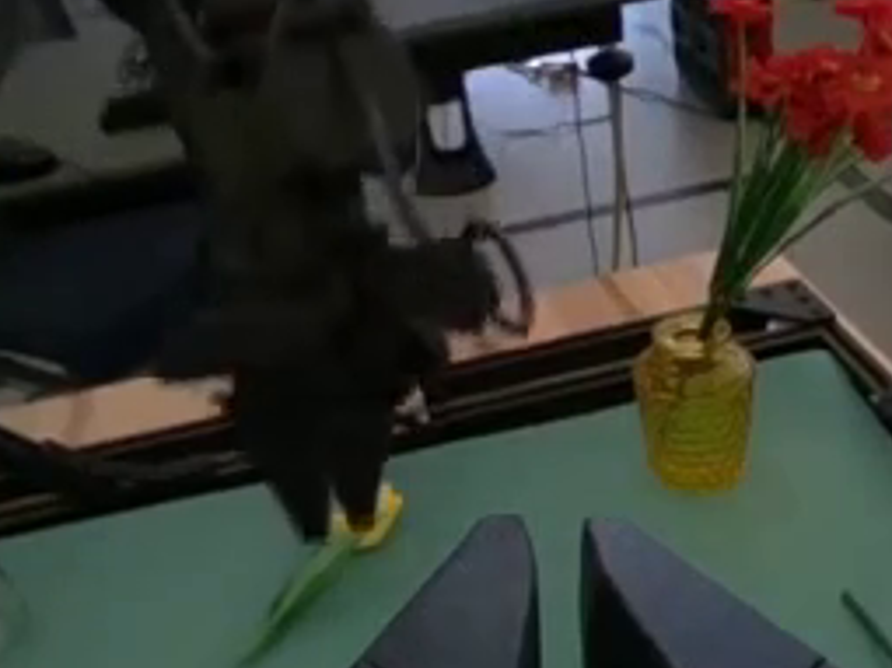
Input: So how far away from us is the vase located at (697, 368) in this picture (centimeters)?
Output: 66.9 centimeters
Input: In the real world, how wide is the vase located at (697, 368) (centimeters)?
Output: 6.8 centimeters
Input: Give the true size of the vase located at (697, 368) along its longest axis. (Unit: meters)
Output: 0.108 meters
